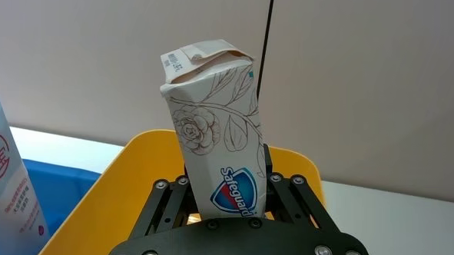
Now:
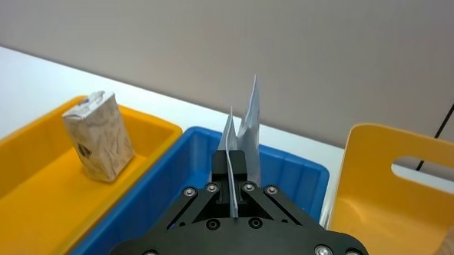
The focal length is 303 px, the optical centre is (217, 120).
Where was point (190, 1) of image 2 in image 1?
out of view
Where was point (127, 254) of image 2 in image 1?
on the gripper
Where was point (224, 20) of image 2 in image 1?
[23, 33]
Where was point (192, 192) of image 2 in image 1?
on the gripper
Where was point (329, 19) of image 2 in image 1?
[118, 27]
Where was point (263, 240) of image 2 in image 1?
on the gripper
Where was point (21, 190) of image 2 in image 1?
out of view
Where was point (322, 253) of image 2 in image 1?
on the gripper
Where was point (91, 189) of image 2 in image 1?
out of view
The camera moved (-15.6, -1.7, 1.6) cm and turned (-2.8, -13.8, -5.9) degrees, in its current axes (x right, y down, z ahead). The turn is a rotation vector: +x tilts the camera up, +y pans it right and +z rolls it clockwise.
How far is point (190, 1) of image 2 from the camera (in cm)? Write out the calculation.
Match in image 1: out of view, so can't triangulate
Depth ~ 43.8 cm
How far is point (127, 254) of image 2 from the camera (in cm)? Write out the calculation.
Match in image 1: it moves with the camera, so can't triangulate
Depth ~ 10.7 cm
